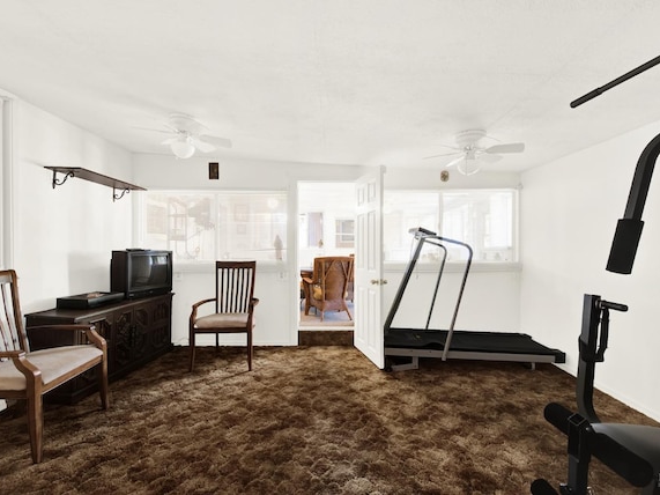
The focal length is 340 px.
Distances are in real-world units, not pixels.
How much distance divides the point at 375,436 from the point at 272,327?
7.78ft

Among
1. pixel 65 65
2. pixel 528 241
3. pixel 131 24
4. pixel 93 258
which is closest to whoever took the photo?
pixel 131 24

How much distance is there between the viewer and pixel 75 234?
336 cm

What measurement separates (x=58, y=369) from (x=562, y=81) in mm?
3644

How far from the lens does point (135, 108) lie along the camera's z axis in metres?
2.83

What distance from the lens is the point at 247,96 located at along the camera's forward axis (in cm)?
255

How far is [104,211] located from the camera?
3799mm

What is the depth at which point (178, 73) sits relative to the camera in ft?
7.27

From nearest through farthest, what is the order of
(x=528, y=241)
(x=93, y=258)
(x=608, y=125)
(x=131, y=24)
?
(x=131, y=24)
(x=608, y=125)
(x=93, y=258)
(x=528, y=241)

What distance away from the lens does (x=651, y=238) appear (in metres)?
2.69

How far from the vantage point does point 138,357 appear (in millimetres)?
3513

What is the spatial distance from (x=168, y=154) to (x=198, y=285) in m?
1.70

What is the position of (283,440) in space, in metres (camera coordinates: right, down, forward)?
(-0.31, 1.28, 2.27)

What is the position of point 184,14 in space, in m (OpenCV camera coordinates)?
(-0.70, -1.12, 1.64)

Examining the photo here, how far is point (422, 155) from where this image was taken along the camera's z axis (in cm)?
395

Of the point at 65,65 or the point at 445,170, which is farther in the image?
the point at 445,170

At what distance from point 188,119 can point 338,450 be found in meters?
2.81

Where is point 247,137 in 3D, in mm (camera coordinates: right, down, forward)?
(-839, -1130, 3495)

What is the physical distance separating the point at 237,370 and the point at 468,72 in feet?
10.8

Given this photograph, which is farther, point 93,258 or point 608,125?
point 93,258

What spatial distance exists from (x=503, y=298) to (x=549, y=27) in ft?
11.8

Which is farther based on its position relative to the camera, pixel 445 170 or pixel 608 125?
pixel 445 170

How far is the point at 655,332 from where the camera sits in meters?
2.64
